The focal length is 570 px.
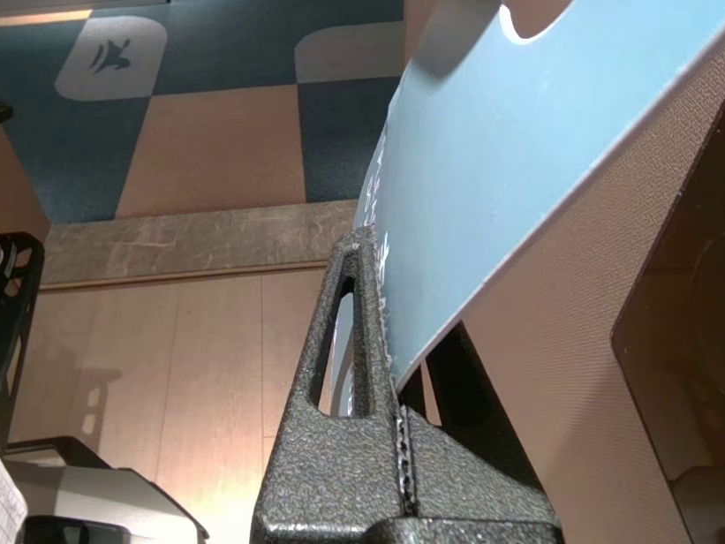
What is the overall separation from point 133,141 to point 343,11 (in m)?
1.22

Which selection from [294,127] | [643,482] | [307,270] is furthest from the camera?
[294,127]

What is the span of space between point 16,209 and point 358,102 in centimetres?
113.4

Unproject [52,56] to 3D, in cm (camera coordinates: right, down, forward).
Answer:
(-131.8, -91.3, 232.9)

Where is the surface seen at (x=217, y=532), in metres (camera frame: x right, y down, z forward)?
(-0.251, 0.450, 0.961)

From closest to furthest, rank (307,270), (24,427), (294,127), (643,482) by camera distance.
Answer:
(643,482) < (24,427) < (307,270) < (294,127)

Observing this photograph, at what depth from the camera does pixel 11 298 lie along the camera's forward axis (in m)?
0.63

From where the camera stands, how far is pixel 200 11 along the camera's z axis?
2612mm

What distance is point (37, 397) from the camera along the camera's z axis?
45.14 inches

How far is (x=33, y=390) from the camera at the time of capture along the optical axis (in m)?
1.16

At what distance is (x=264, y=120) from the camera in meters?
1.92

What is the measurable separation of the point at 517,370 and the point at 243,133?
5.442 ft

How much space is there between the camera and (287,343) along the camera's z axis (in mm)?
1253

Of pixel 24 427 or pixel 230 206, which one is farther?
pixel 230 206

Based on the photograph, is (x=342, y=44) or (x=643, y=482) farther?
(x=342, y=44)

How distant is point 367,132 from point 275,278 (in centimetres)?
69.1

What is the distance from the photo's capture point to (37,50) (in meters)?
2.38

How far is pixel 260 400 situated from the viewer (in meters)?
1.15

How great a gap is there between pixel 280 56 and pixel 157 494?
6.267 feet

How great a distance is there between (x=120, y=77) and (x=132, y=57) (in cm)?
17.6

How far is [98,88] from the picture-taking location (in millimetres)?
2111

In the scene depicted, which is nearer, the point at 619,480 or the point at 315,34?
the point at 619,480

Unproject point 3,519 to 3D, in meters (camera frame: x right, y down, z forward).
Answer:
(-0.318, 0.219, 0.478)
